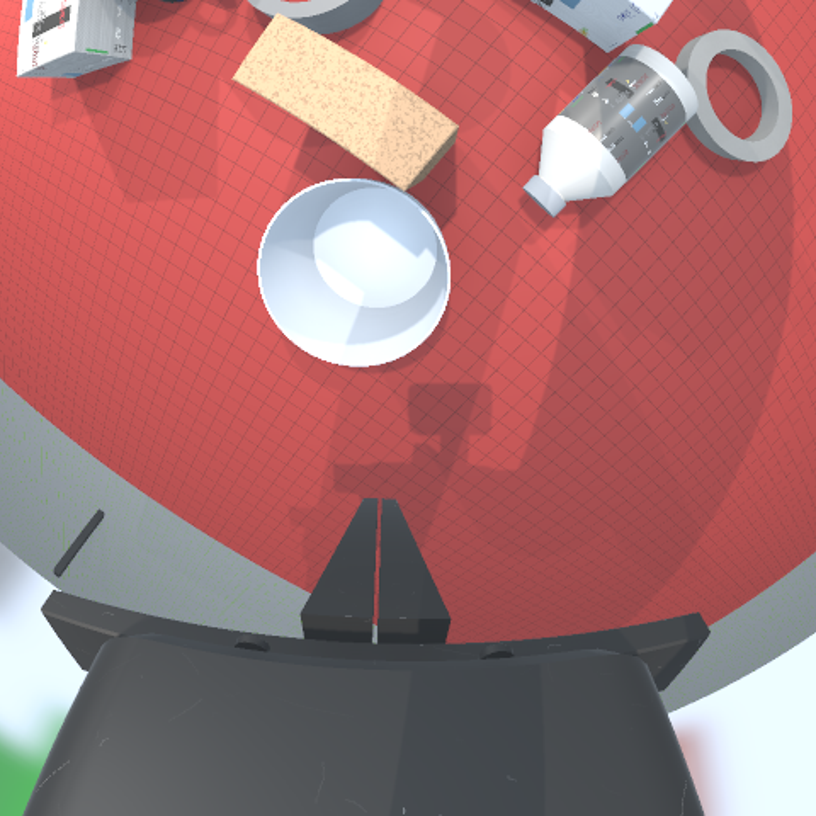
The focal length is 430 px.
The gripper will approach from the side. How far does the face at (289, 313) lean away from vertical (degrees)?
4
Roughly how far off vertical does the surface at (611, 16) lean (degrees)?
0
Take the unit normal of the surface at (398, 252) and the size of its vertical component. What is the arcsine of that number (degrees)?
90
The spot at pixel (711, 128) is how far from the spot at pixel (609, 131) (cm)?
11
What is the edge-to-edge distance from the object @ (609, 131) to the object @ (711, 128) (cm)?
1
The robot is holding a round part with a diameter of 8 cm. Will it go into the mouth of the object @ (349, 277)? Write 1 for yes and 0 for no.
1
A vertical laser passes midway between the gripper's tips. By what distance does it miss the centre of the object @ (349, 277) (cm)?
5
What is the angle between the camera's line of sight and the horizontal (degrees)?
57
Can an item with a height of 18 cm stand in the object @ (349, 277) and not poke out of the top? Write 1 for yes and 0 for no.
0
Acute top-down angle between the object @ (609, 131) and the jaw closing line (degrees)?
53
